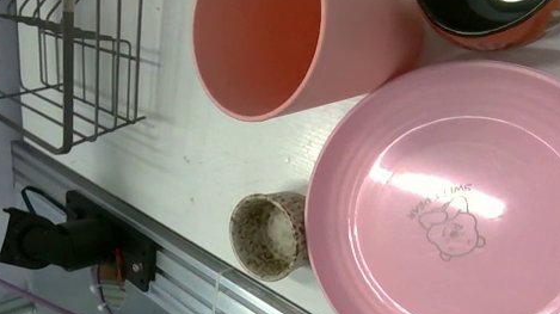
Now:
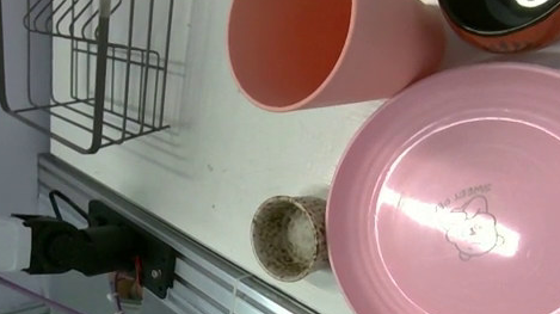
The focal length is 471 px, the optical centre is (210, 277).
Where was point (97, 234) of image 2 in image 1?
[75, 228]
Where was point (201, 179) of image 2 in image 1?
[178, 172]
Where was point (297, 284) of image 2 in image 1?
[278, 283]
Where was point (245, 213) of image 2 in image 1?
[224, 207]
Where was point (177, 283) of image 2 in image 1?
[159, 276]
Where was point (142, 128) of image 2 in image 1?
[116, 120]
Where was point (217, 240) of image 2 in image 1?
[198, 234]
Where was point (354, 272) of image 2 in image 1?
[334, 272]
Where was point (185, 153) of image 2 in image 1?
[161, 144]
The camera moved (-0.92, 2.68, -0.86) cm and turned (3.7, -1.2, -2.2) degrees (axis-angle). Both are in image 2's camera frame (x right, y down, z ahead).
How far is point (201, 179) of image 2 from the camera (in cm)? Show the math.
In image 1: (178, 172)
Lens distortion: small
Without the rotation = (178, 172) rotated by (-3.7, 1.2, 2.2) degrees = (192, 203)
Parallax in y = 203 - 179 = 24 px
Pixels from centre = 203 - 277 = -74 px
Depth = (focal length * move down - pixels from centre * move ahead) / parallax = (471 * 2.68 - (-74) * (-0.86)) / 24 = (1262.28 - 63.64) / 24 = 1198.64 / 24 = 49.9 cm
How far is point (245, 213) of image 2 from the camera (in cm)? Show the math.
In image 1: (224, 207)
Lens distortion: small
Without the rotation = (224, 207) rotated by (-3.7, 1.2, 2.2) degrees = (236, 239)
Parallax in y = 239 - 213 = 26 px
Pixels from centre = 239 - 277 = -38 px
Depth = (focal length * move down - pixels from centre * move ahead) / parallax = (471 * 2.68 - (-38) * (-0.86)) / 26 = (1262.28 - 32.68) / 26 = 1229.6 / 26 = 47.3 cm
